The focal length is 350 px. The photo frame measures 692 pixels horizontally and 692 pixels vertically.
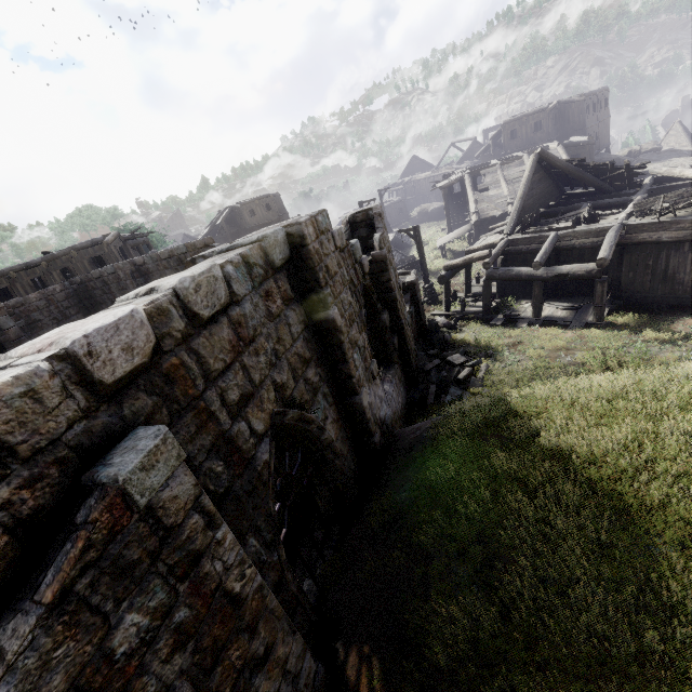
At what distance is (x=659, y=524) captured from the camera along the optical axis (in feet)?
10.4

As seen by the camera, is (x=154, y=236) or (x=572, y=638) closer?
(x=572, y=638)

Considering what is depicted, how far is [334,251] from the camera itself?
5973 millimetres

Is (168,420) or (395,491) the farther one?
(395,491)

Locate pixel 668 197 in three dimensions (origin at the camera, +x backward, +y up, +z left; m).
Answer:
(-13.73, 5.90, -12.81)

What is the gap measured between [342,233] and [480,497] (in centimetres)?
557

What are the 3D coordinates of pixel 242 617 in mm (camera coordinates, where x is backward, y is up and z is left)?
(-2752, -2163, 821)

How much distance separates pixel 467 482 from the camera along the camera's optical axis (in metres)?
4.39

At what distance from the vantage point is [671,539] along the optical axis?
3.06m

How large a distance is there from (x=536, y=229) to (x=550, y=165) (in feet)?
20.6

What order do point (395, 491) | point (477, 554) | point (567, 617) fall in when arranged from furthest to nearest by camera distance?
point (395, 491) > point (477, 554) > point (567, 617)

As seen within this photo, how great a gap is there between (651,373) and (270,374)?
5.64 m

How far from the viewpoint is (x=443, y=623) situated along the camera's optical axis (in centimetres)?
333

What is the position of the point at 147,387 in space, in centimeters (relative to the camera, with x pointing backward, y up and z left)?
(-262, -32, 151)

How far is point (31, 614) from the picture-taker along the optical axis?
1.59 meters

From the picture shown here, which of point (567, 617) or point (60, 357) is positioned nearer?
point (60, 357)

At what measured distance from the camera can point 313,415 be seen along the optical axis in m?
5.04

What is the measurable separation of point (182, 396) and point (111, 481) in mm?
998

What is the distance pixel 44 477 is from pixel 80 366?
0.65 metres

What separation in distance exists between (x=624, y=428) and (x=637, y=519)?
1137mm

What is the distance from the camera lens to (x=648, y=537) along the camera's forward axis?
313 centimetres

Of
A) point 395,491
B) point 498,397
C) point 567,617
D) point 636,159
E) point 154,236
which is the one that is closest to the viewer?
point 567,617

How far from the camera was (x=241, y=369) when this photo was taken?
3689mm
